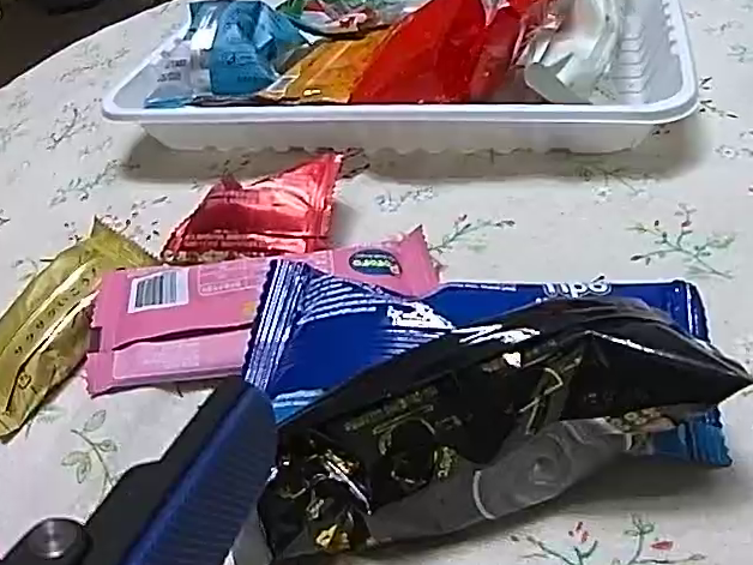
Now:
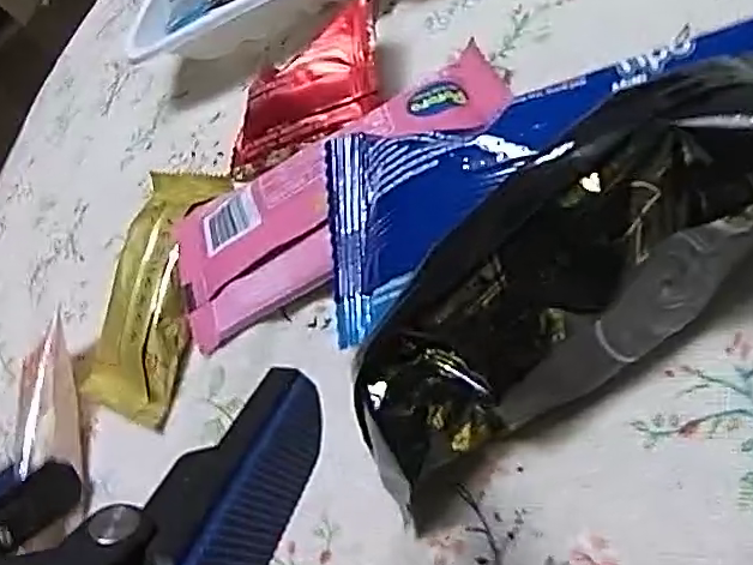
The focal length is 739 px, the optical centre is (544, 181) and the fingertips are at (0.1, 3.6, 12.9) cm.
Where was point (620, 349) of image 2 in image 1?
[485, 504]
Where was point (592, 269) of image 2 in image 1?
[481, 433]
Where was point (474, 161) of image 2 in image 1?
[404, 319]
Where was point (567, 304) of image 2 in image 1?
[459, 449]
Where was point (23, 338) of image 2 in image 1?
out of view
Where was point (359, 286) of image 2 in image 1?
[265, 387]
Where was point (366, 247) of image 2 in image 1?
[280, 359]
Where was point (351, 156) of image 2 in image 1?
[291, 280]
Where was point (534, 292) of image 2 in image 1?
[431, 433]
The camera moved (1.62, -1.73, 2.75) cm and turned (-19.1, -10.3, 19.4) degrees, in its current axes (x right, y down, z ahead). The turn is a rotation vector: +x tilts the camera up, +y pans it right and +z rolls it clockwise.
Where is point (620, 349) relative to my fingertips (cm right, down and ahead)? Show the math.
Same point in image 1: (485, 504)
Lens distortion: too large to triangulate
Depth ≈ 13.9 cm
Right of the camera = (x - centre x) × depth / focal length = (620 - 544) × 13.9 / 739 = 1.4 cm
Down from the camera = (y - centre y) × depth / focal length = (349 - 181) × 13.9 / 739 = 3.2 cm
From the fingertips = (right, down, depth) - fingertips = (1.4, 3.2, 13.9) - (0.1, 3.6, 12.9) = (1.3, -0.4, 1.0) cm
Between the fingers? maybe
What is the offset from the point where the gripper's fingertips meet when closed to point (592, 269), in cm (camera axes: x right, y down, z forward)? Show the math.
Same point in image 1: (481, 433)
Lens distortion: too large to triangulate
Depth ≈ 13.1 cm
Right of the camera = (x - centre x) × depth / focal length = (592 - 544) × 13.1 / 739 = 0.9 cm
Down from the camera = (y - centre y) × depth / focal length = (269 - 181) × 13.1 / 739 = 1.6 cm
From the fingertips = (right, down, depth) - fingertips = (0.9, 1.6, 13.1) - (0.1, 3.6, 12.9) = (0.8, -2.0, 0.2) cm
Between the fingers? no
